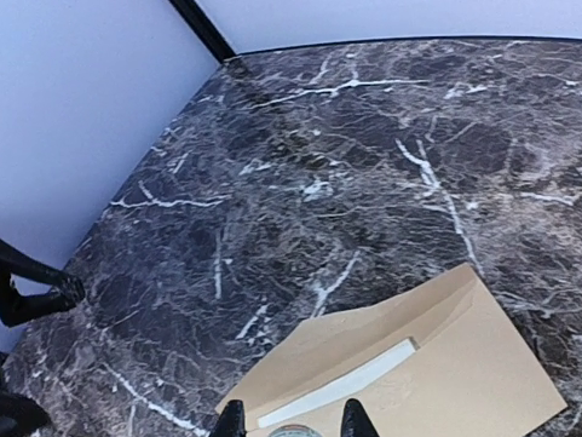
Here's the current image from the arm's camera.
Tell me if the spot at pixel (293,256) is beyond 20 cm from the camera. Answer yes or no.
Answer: Yes.
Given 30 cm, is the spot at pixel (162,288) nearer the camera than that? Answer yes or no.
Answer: No.
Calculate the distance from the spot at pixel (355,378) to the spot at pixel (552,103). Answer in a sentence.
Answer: They're about 28.8 cm apart.
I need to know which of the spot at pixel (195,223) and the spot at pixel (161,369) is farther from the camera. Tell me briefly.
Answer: the spot at pixel (195,223)
